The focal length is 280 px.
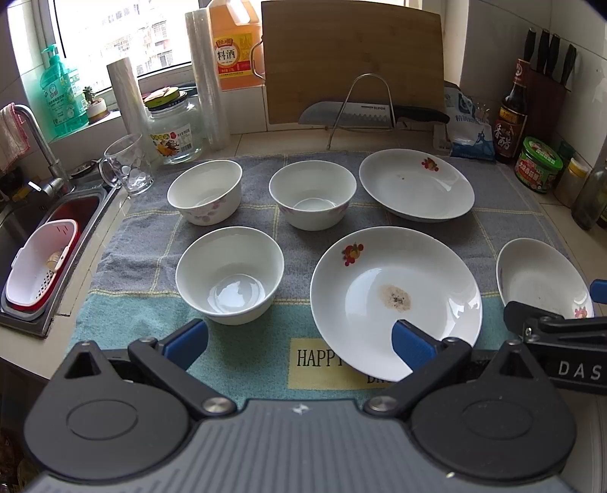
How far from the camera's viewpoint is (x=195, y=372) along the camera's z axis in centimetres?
27.1

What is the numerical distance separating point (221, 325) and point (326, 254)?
14.4 centimetres

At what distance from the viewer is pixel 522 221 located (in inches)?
15.05

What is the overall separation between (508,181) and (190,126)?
644 mm

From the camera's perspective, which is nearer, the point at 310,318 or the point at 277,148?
the point at 310,318

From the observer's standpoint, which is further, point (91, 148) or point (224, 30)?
point (91, 148)

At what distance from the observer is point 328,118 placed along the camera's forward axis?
480 millimetres

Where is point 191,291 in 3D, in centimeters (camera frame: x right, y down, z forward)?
(-12.1, 4.0, 29.2)

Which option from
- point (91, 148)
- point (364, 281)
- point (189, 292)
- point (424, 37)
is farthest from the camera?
point (91, 148)

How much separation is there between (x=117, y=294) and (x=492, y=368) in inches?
16.29

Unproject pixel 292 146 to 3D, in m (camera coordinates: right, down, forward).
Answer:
(-0.019, -0.212, 0.529)

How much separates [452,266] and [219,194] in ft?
1.15

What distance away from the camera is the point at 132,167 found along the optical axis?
42.4 centimetres

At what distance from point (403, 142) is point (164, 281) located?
511 mm

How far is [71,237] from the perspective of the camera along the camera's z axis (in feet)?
1.49

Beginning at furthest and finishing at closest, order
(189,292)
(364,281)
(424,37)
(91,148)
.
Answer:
(91,148) > (424,37) > (364,281) > (189,292)

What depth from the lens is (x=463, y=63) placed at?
1.421ft

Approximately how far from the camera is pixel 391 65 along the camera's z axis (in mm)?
425

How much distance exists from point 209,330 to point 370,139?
1.529 feet

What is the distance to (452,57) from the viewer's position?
0.47 m

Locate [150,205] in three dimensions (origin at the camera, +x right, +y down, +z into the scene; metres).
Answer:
(-0.266, -0.087, 0.441)

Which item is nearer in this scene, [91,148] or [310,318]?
[310,318]

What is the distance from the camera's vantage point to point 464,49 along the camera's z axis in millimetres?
409
